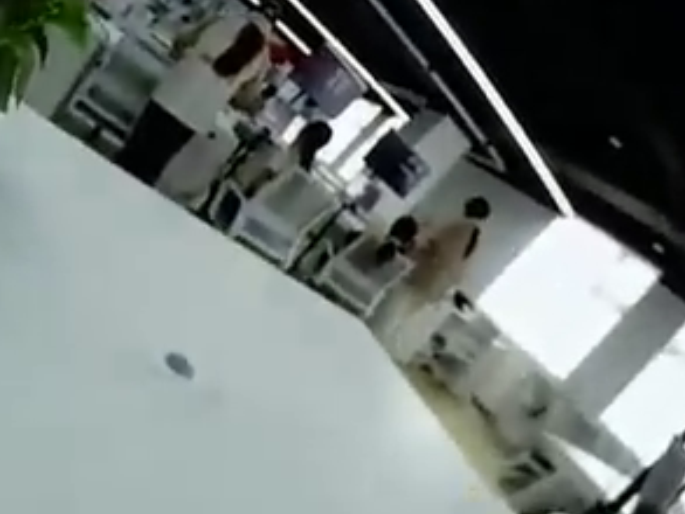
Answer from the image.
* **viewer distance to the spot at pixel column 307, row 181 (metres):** 2.76
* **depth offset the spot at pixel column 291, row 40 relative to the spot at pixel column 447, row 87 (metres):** 0.94
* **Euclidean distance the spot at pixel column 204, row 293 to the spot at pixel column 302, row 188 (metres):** 2.06
